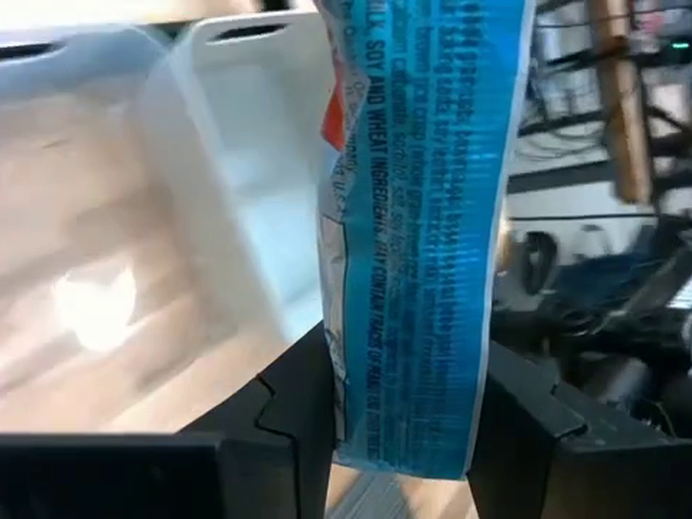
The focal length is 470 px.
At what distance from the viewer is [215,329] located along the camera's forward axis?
33.2cm

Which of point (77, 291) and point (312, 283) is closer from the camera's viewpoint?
point (77, 291)

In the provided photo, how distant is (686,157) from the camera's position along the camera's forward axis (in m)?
1.322

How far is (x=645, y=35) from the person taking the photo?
120.6 cm

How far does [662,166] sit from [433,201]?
162.9cm

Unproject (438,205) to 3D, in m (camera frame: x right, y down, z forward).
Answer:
(0.013, -0.007, 0.064)

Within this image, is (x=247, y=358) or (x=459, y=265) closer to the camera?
(x=459, y=265)

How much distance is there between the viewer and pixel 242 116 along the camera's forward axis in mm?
343

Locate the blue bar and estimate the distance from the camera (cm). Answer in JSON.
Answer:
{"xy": [395, 424], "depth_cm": 7.7}

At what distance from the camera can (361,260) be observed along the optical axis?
2.73 inches

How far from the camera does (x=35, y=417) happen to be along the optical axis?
24.9cm

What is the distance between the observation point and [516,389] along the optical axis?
0.230 ft

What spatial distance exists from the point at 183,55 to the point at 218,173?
0.061m

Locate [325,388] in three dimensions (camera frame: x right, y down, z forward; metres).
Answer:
(-0.003, 0.021, 0.078)

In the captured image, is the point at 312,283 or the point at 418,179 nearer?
the point at 418,179

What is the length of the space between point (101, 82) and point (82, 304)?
0.411 ft

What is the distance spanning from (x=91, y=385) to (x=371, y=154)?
269mm

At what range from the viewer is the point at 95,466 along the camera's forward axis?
3.4 centimetres
